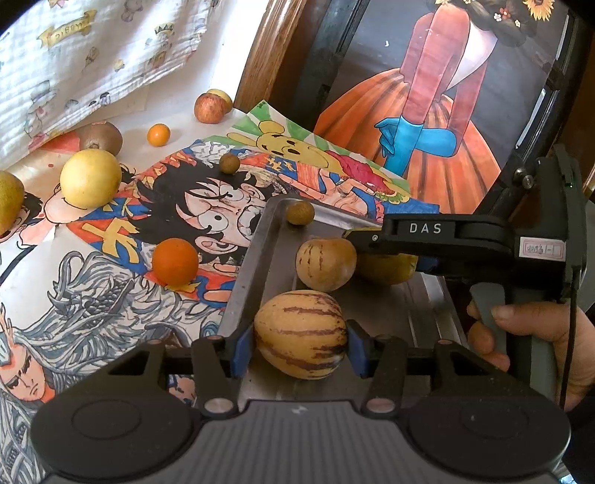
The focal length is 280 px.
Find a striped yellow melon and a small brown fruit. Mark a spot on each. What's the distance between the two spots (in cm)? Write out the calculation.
Striped yellow melon: at (300, 333), depth ≈ 12.4 cm
Small brown fruit: at (299, 212), depth ≈ 27.9 cm
Difference in the image plane ≈ 8.1 cm
Depth difference = 27.9 − 12.4 = 15.5 cm
Total distance = √(difference in the image plane² + depth difference²) = √(8.1² + 15.5²) = 17.5 cm
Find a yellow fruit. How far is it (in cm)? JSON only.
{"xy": [90, 178], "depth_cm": 17.2}
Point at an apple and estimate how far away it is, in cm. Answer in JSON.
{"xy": [209, 108], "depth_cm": 42.4}
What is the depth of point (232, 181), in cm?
31.0
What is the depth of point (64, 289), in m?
0.128
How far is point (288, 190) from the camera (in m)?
0.336
